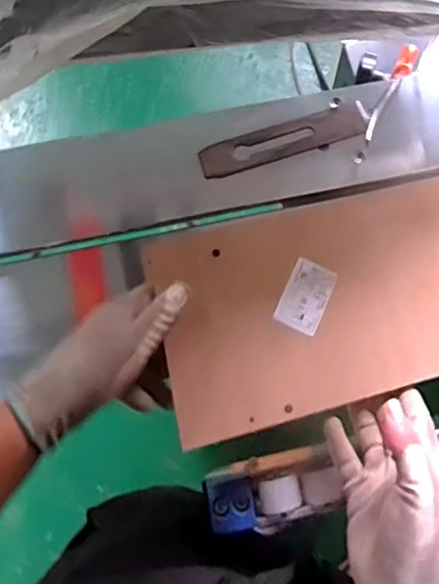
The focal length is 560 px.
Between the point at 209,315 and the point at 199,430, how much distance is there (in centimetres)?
8.9

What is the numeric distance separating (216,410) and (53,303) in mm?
216

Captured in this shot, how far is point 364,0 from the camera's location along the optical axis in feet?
1.209

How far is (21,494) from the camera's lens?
1.395 metres

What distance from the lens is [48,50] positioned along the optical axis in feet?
1.256

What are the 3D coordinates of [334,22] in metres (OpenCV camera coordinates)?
(0.091, -0.212, 0.396)

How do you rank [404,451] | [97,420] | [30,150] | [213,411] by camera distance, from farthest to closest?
[97,420] → [30,150] → [213,411] → [404,451]

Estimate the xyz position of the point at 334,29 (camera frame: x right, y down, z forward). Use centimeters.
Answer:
(9.2, -20.8, 40.0)

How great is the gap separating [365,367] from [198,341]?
0.146 m

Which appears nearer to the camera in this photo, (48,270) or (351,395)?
(351,395)

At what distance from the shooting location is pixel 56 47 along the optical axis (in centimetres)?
37.9

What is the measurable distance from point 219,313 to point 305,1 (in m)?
0.274

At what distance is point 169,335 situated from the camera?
1.650 feet

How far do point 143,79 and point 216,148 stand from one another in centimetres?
113.5

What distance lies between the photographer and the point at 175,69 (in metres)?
1.540

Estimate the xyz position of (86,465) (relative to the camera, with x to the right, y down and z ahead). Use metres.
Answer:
(-0.286, 0.358, 1.438)

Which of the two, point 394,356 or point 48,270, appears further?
point 48,270

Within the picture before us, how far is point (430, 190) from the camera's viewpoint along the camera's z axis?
1.709ft

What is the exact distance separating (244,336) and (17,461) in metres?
0.187

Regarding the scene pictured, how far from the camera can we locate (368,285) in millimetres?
511

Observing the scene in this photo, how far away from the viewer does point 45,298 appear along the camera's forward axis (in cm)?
60.5

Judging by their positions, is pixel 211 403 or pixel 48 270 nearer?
pixel 211 403

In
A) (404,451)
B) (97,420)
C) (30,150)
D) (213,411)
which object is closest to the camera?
(404,451)
